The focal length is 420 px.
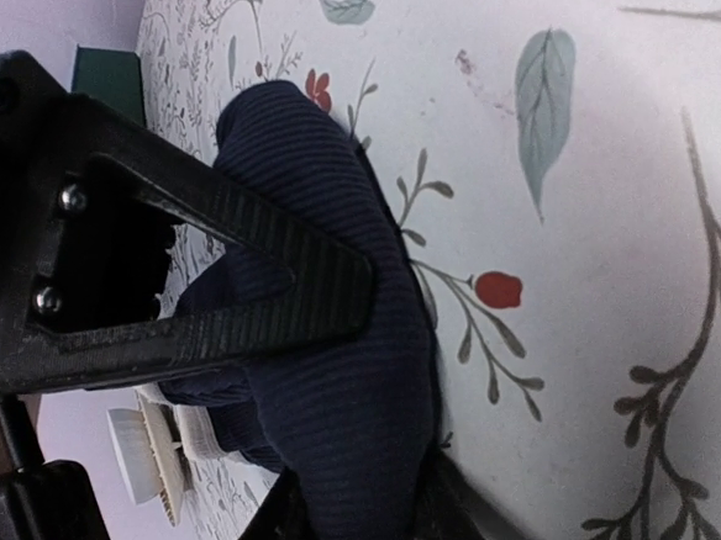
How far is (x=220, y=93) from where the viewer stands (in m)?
0.18

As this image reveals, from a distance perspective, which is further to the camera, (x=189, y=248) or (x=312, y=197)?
(x=189, y=248)

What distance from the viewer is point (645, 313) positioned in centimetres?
5.2

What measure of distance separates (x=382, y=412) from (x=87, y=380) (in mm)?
56

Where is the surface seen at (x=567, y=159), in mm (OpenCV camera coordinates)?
(33, -17, 60)

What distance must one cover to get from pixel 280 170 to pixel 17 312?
62 millimetres

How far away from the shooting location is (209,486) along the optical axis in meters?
0.32

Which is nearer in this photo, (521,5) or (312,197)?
(521,5)

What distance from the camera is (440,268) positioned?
85mm

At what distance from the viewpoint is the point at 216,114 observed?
7.50 inches

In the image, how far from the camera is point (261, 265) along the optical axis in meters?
0.08

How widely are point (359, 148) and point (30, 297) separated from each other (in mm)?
83

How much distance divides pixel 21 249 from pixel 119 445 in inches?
15.74

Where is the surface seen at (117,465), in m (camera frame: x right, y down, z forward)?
(-0.341, 0.278, 0.484)

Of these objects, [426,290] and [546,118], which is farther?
[426,290]

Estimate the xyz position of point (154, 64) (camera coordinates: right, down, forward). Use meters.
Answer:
(-0.200, -0.198, 0.342)

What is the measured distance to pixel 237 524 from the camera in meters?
0.27

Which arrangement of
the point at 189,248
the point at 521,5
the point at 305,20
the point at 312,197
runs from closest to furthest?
the point at 521,5 → the point at 312,197 → the point at 305,20 → the point at 189,248

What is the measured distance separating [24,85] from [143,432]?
0.43m

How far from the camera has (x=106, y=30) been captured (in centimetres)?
48.7

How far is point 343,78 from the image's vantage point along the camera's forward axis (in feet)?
0.34

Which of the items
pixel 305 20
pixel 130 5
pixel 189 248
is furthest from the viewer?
pixel 130 5

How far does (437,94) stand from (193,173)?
5.2 cm
